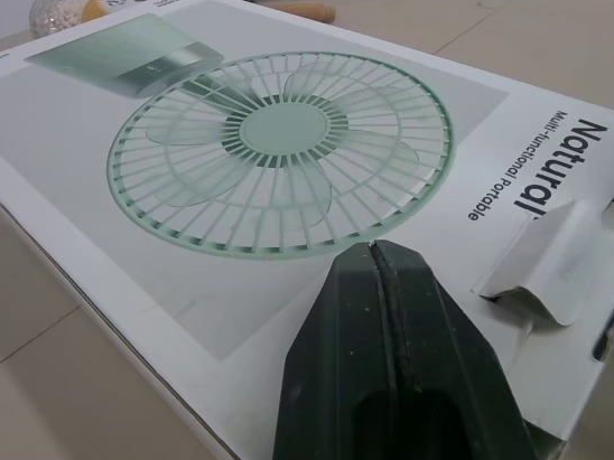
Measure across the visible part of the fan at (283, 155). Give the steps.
Actual span: about 11.3 cm
Endpoints: (108, 172), (452, 140)
Span in the image = sqrt((452 - 108)^2 + (172 - 140)^2) = 345 px
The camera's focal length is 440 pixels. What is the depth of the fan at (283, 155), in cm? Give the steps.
Distance = focal length * actual span / span in the image = 440 * 11.3 / 345 = 14.4 cm
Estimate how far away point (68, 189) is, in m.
0.14
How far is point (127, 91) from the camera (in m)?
0.17
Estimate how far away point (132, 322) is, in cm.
10.3
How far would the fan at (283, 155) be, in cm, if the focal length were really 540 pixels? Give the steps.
Distance = focal length * actual span / span in the image = 540 * 11.3 / 345 = 17.7 cm
